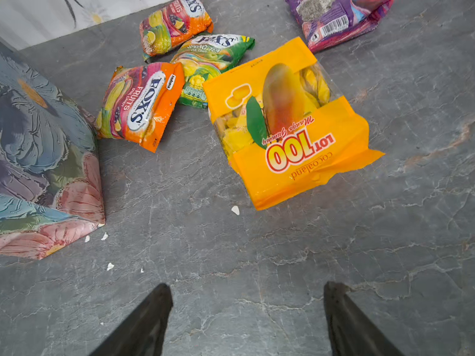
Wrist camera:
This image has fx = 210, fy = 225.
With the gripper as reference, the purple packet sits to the right.
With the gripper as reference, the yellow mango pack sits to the right.
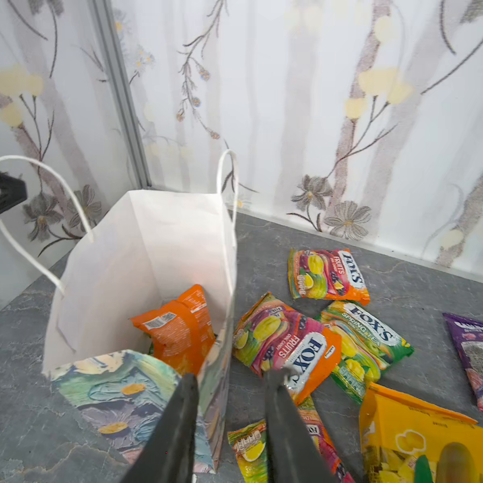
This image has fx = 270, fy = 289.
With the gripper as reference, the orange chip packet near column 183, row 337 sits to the left.
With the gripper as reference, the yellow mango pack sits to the right.
